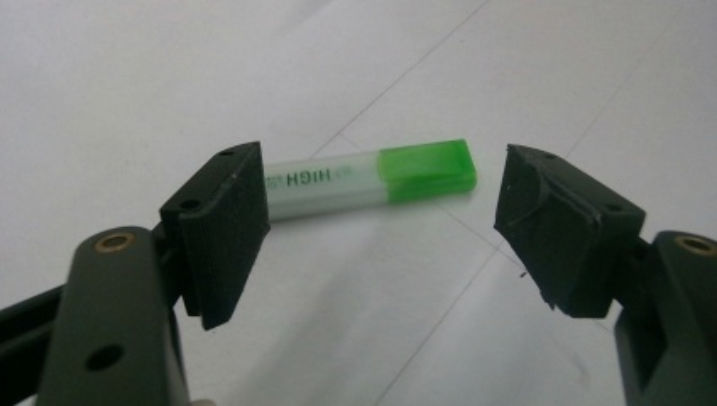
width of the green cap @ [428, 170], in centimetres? 2.3 cm
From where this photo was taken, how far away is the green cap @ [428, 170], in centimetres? 15.9 cm
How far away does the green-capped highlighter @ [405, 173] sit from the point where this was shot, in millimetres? 158 mm
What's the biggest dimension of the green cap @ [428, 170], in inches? 1.6 in
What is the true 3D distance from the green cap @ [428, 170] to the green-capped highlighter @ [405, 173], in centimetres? 1.0 cm
